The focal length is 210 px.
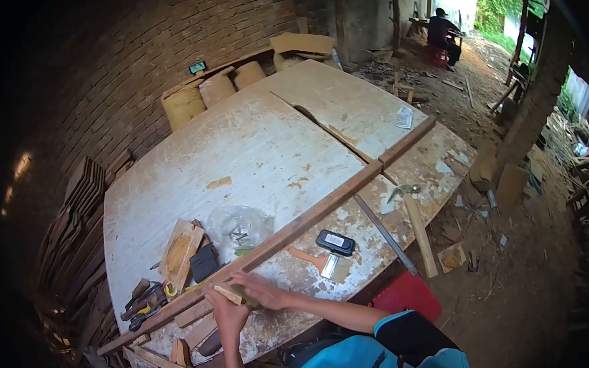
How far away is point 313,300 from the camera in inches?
15.80

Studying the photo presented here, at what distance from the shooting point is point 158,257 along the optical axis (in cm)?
65.8

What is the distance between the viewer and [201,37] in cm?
156.5

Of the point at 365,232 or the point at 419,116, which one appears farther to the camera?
the point at 419,116

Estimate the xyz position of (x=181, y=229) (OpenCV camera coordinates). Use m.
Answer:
(-0.407, 0.156, 0.651)

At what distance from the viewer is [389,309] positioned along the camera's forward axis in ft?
2.217

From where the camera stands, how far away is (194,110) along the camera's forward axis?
5.700 ft

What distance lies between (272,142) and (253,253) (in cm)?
48.0

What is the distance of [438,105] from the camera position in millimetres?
2153

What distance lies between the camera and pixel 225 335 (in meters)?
0.312

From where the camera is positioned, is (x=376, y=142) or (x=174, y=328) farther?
(x=376, y=142)

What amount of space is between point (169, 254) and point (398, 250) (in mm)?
754

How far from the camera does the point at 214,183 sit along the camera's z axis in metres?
0.808

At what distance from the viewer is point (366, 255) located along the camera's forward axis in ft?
1.768

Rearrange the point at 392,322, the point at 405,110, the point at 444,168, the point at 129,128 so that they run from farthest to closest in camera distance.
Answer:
the point at 129,128 > the point at 405,110 > the point at 444,168 > the point at 392,322

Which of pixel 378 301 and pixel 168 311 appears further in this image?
pixel 378 301

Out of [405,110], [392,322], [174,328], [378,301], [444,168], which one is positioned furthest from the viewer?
[405,110]

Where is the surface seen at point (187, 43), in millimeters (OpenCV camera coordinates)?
(-1075, -1420, 1527)

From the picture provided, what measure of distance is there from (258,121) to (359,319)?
0.919 m

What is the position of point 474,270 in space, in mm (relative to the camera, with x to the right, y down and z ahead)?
(1382, 644, 1035)

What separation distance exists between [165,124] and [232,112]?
4.518ft

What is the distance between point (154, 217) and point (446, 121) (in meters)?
2.856

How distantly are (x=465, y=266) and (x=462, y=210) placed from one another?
1.527ft
